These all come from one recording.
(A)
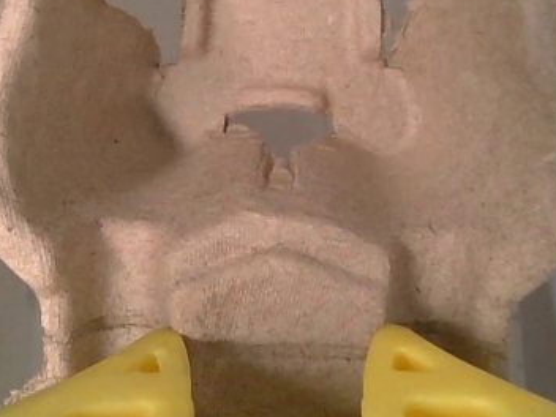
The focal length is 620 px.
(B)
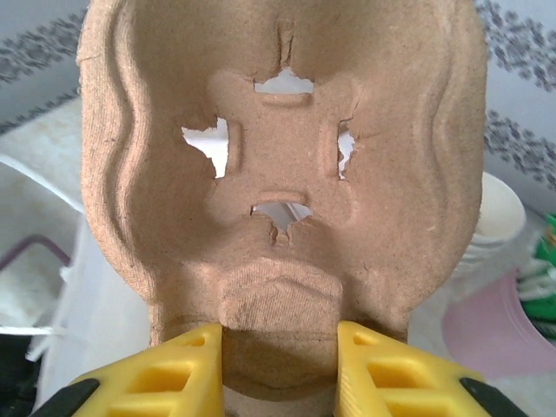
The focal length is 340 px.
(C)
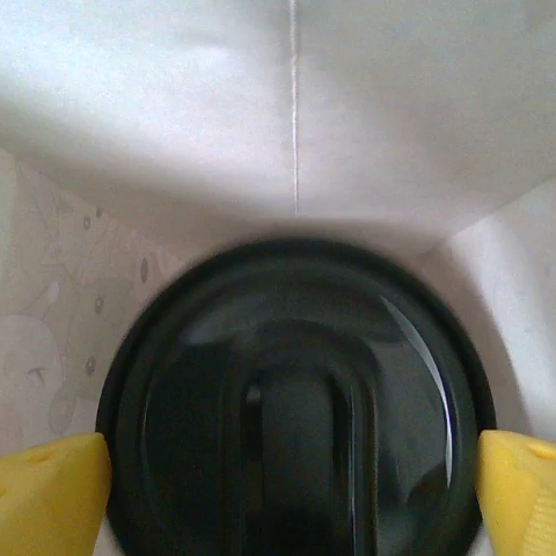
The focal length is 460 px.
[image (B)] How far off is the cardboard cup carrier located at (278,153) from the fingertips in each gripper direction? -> To land the fingertips on the cardboard cup carrier located at (278,153), translate the gripper 0.0 centimeters to the left, 3.7 centimeters up and 5.3 centimeters forward.
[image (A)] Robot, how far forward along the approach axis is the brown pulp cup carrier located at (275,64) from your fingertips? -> The along-axis distance from the fingertips to the brown pulp cup carrier located at (275,64) works out to 5.4 centimeters.
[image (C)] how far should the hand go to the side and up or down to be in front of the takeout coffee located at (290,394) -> To point right at the takeout coffee located at (290,394), I need to shift 0.1 centimeters to the left and 0.8 centimeters up.
